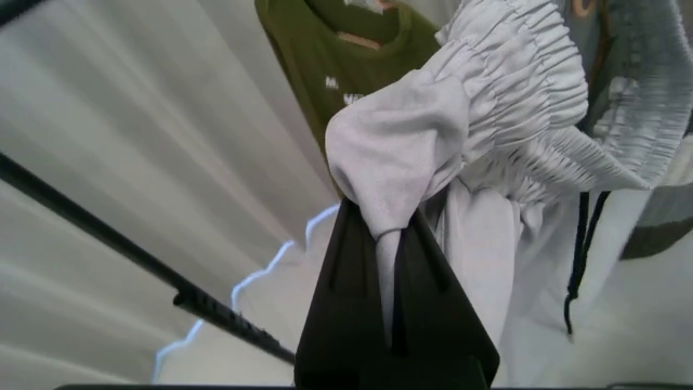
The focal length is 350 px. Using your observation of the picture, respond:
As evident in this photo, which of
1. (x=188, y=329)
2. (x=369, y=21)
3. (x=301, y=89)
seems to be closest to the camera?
(x=369, y=21)

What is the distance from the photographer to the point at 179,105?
101.0 cm

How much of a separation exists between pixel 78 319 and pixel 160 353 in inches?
15.04

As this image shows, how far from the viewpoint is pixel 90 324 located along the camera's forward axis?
3.854ft

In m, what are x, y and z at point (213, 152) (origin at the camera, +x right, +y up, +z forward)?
(-0.420, 0.146, 1.129)

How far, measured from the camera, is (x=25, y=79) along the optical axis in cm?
79.1

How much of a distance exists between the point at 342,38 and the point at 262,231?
1.044m

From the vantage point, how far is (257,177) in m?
1.267

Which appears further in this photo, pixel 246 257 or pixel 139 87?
pixel 246 257

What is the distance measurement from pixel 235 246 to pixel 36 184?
1.034m

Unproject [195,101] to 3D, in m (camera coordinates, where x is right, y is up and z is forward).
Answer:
(-0.441, 0.285, 1.035)

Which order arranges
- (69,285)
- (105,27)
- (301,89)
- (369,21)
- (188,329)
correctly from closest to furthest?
(369,21), (301,89), (105,27), (69,285), (188,329)

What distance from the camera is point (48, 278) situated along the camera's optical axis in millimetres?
1023

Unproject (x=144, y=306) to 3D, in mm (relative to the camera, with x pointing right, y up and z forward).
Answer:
(-719, -392, 1253)

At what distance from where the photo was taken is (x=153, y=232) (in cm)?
115.8

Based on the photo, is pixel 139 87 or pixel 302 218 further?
pixel 302 218

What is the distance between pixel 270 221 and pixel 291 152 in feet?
0.976

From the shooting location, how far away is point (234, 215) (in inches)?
51.56

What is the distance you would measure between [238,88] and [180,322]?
942 mm

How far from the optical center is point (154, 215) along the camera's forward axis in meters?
1.133

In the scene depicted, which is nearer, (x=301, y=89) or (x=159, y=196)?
(x=301, y=89)

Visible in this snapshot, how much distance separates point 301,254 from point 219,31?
89.4cm

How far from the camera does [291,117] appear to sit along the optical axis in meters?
1.255
